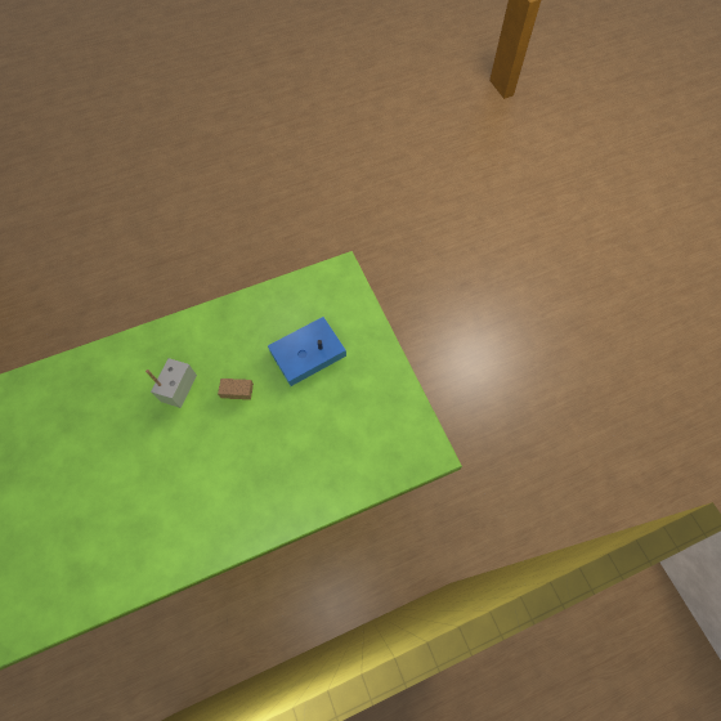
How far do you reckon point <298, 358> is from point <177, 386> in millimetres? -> 242 mm.
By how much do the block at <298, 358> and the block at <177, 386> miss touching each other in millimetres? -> 157 mm.
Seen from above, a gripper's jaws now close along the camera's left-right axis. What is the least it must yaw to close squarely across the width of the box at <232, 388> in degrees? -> 86 degrees.
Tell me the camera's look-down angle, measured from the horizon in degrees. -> 65 degrees.
